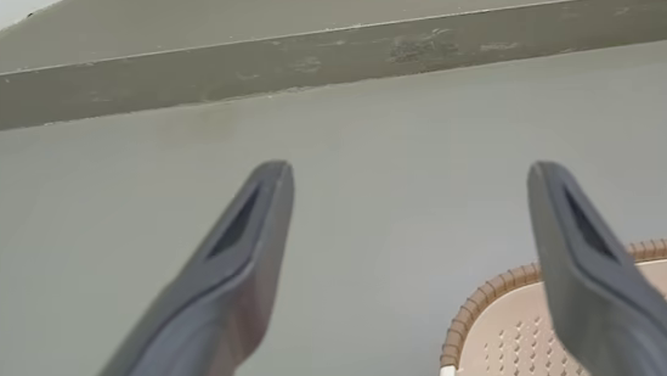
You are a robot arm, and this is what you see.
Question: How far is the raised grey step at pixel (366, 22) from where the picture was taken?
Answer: 64.4 cm or so.

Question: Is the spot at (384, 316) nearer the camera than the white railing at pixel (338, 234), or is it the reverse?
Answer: I don't see a white railing.

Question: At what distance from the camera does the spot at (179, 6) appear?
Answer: Roughly 71.3 cm.

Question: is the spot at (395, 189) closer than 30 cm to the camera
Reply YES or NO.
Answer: NO.

